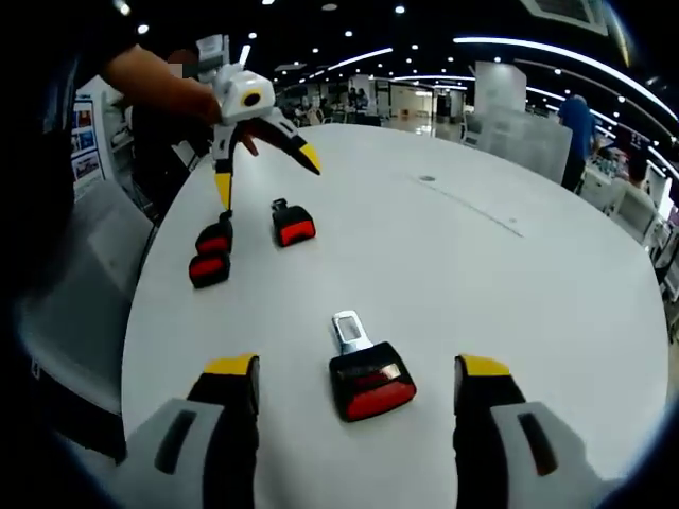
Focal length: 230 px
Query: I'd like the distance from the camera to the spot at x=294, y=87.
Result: 499.4 centimeters
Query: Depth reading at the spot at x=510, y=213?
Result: 33.8 centimeters
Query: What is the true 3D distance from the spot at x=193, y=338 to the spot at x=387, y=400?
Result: 18.9 centimeters
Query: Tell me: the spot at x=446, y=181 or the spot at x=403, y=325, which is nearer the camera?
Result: The spot at x=403, y=325
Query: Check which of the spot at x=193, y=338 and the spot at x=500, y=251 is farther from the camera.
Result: The spot at x=500, y=251
